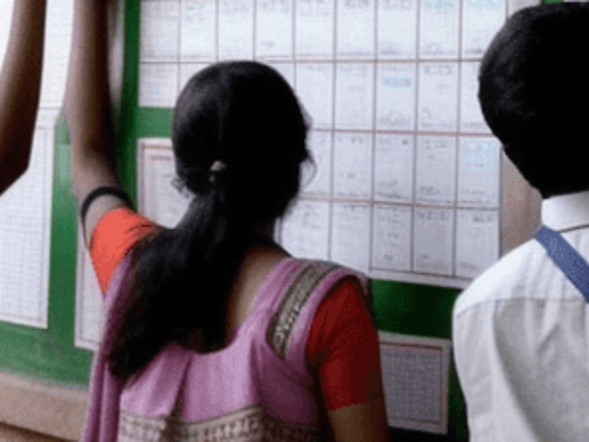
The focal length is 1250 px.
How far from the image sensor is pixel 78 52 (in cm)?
238

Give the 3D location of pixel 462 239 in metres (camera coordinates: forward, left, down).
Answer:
(1.91, -0.26, 0.03)

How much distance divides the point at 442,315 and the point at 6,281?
109 centimetres

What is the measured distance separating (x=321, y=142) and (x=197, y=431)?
64cm

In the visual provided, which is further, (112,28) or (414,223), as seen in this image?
(112,28)

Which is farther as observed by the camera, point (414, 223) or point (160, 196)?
point (160, 196)

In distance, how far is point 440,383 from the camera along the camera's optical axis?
1972mm

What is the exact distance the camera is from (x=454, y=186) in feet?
6.29

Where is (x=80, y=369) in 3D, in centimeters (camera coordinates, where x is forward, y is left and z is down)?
(252, 41, 28)

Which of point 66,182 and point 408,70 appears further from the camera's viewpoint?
point 66,182

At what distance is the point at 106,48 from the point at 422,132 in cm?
73

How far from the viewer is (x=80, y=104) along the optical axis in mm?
2356

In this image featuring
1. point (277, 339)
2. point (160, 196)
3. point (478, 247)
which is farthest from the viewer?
point (160, 196)

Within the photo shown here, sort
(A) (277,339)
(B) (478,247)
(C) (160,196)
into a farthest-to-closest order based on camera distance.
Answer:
(C) (160,196) > (B) (478,247) > (A) (277,339)

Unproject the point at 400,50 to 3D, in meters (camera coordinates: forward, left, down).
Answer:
(1.97, -0.17, -0.27)

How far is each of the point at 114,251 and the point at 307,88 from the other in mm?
446

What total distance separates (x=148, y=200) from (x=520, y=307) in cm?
124

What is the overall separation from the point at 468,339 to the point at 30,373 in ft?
4.94

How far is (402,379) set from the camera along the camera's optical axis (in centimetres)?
202

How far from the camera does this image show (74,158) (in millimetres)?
2322

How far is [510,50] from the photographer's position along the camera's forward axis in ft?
3.97

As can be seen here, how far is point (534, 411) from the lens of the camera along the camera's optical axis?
1250mm

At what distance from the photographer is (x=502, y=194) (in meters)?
1.84
